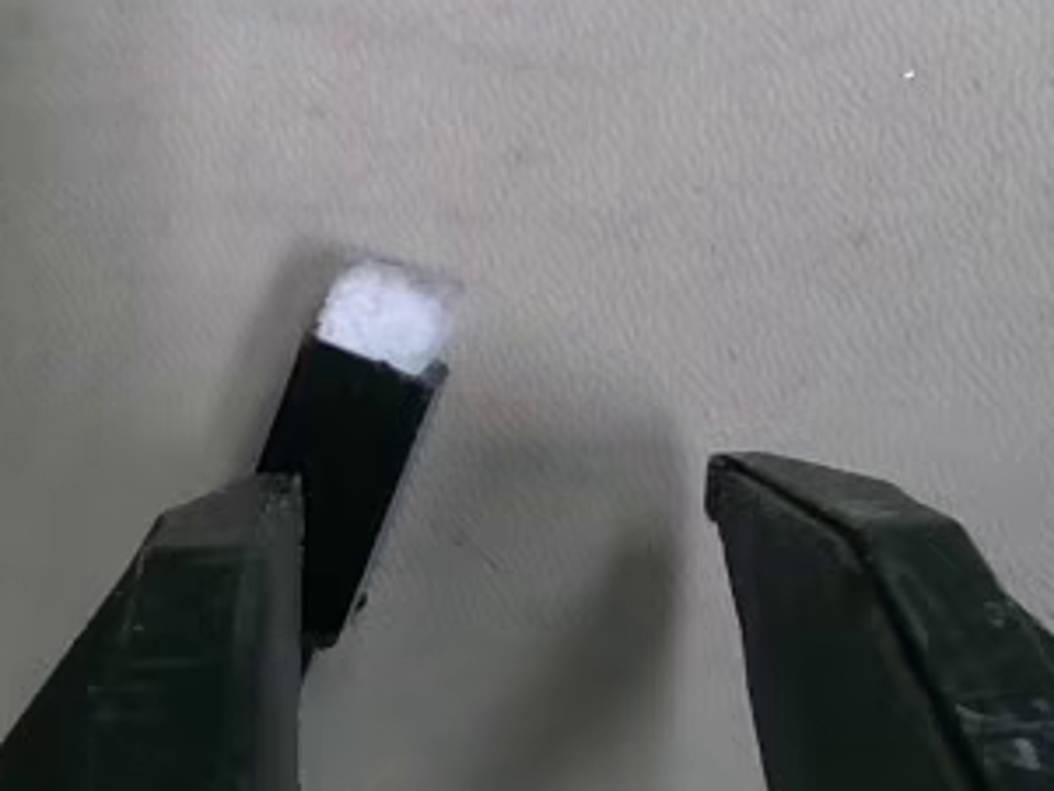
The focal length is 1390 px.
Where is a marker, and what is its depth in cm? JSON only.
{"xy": [358, 428], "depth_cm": 11.3}
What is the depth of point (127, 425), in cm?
12.4
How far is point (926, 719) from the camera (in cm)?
6.9
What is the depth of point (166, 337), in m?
0.122
